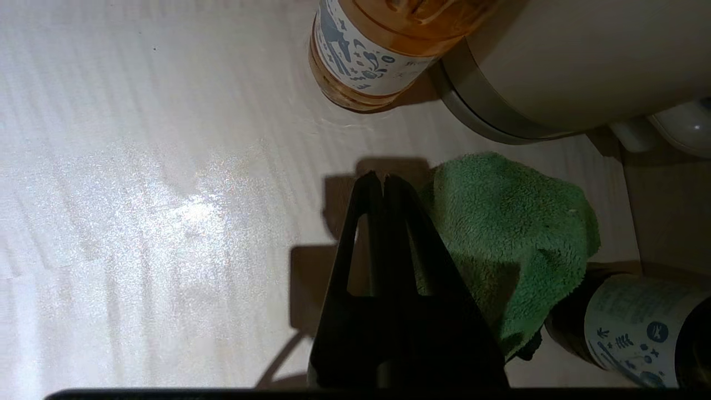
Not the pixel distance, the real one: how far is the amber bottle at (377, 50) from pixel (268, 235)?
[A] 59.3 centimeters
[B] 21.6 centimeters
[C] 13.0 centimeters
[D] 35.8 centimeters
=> [C] 13.0 centimeters
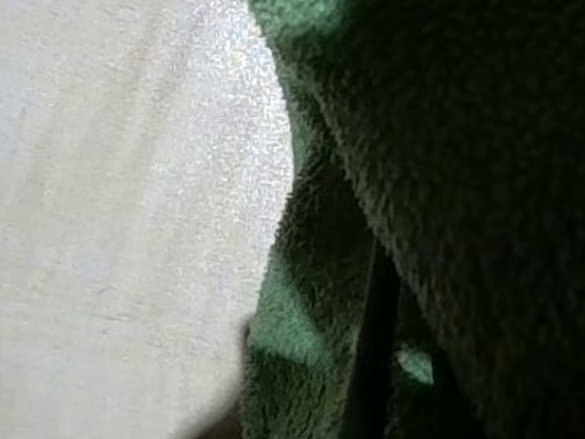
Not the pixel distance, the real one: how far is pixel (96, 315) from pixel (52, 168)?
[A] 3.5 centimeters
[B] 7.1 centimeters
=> [A] 3.5 centimeters
